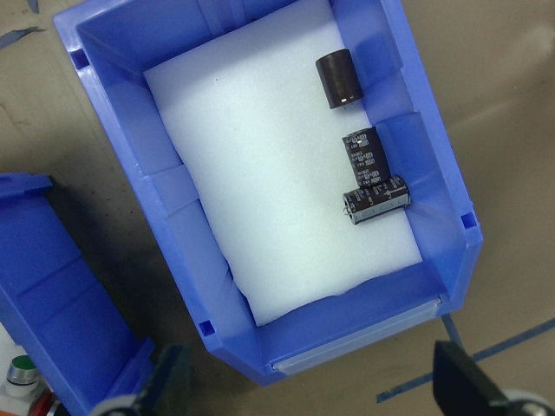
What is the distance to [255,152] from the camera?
363 millimetres

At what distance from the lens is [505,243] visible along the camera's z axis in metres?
0.41

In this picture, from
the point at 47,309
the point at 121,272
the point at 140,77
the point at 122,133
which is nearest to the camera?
the point at 122,133

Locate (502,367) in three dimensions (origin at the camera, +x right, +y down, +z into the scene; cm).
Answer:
(23.6, 17.1, 42.6)

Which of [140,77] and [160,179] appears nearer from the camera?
[160,179]

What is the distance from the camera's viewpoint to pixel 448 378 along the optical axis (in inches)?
5.21

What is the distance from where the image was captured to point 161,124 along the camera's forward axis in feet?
1.15

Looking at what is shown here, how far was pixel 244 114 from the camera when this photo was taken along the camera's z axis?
35.8cm

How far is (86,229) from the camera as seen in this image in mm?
393

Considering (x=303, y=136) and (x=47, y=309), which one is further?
(x=303, y=136)

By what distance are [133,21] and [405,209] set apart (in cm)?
26.7

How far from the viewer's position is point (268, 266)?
1.244 feet

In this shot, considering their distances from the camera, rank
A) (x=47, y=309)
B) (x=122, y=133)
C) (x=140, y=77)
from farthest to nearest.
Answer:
(x=140, y=77) → (x=47, y=309) → (x=122, y=133)

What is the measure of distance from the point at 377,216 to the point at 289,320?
12.8cm

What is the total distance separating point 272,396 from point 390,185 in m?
0.26

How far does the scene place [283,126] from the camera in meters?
0.36

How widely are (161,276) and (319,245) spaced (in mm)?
161

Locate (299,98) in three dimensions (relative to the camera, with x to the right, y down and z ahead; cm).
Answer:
(1.7, -9.7, 35.6)

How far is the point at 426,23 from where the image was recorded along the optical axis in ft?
1.22

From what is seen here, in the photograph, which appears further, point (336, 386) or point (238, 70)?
point (336, 386)

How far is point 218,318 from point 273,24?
0.25 metres

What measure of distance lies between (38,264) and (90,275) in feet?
0.24

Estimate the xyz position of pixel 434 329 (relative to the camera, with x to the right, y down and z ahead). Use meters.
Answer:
(0.160, 0.128, 0.419)
